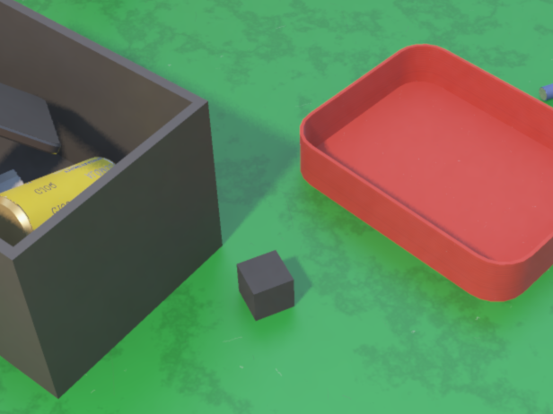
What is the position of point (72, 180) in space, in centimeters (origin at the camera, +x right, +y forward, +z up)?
(-16.8, 85.5, 2.2)

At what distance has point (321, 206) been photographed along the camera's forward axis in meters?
0.953

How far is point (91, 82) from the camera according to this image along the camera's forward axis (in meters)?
0.880

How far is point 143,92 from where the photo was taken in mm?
836

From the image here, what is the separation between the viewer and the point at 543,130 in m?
0.984

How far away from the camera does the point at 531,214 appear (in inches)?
36.80

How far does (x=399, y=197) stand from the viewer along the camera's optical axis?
954 mm

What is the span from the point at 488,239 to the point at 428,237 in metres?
0.069

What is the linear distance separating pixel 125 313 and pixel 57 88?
0.220 metres

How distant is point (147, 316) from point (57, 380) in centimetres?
10.0

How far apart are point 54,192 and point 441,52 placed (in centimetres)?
41.6

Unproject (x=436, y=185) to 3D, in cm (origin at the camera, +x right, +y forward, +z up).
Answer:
(14.8, 96.2, 2.0)

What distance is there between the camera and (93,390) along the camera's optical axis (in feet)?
2.703

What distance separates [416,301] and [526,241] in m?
0.119

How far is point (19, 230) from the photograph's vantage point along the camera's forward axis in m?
0.807

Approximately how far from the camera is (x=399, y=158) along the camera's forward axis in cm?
98.9

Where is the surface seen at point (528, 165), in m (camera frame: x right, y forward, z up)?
(0.236, 0.977, 0.039)
